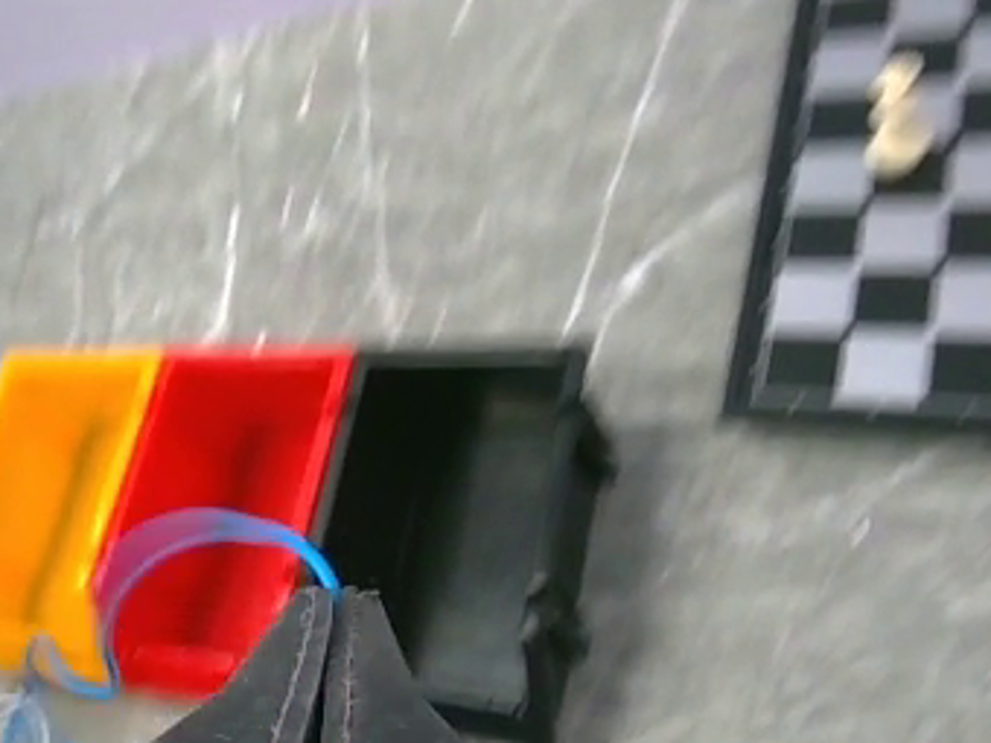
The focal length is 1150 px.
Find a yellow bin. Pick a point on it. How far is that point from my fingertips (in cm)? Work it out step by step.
Where the fingertips would meet: pixel (334, 620), depth ≈ 14.9 cm
Yellow bin: pixel (13, 555), depth ≈ 68.3 cm
Forward = object depth - fingertip depth = 68.3 - 14.9 = 53.4 cm
Right of the fingertips ≈ -21.1 cm
Down from the fingertips ≈ 2.8 cm
Total distance = √(forward² + right² + down²) = √(53.4² + (-21.1)² + 2.8²) = 57.5 cm
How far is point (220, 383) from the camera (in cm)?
63.0
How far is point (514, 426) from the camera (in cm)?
59.8
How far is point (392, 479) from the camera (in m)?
0.584
